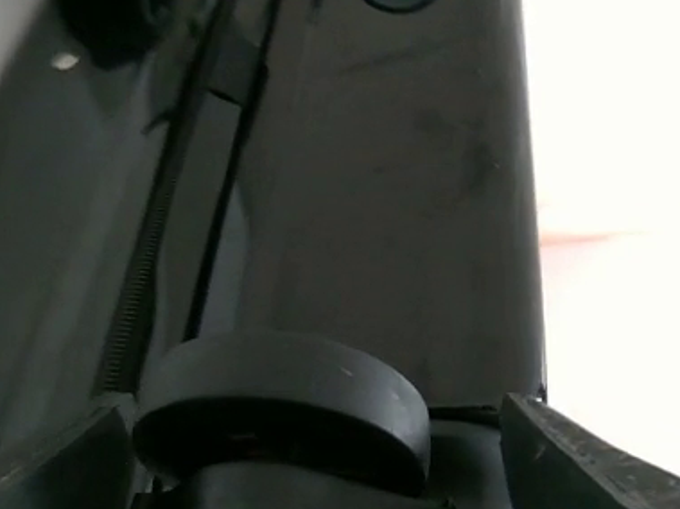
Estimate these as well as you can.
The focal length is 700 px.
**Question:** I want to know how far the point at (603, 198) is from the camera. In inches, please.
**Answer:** 35.4

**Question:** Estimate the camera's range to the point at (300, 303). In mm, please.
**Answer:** 208

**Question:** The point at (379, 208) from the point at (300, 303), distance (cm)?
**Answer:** 3.9

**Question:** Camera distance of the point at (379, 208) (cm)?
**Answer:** 21.9

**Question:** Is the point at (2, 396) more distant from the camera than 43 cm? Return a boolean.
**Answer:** false

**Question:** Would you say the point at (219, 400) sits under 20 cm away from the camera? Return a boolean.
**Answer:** true

